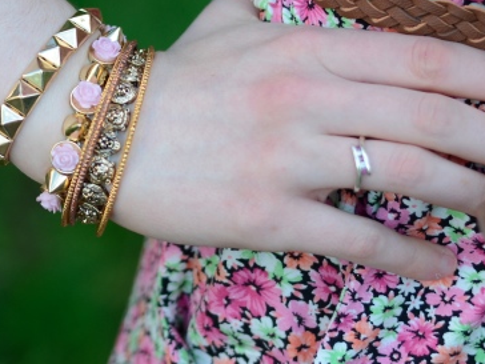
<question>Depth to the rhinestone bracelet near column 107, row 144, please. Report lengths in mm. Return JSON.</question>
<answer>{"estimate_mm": 490}</answer>
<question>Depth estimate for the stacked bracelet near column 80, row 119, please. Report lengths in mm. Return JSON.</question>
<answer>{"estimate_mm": 493}</answer>
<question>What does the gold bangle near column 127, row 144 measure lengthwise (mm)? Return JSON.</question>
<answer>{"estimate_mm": 64}</answer>
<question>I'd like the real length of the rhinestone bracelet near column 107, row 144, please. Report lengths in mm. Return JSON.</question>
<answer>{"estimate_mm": 60}</answer>
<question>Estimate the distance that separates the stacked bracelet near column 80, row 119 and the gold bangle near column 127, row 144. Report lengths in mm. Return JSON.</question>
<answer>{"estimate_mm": 17}</answer>
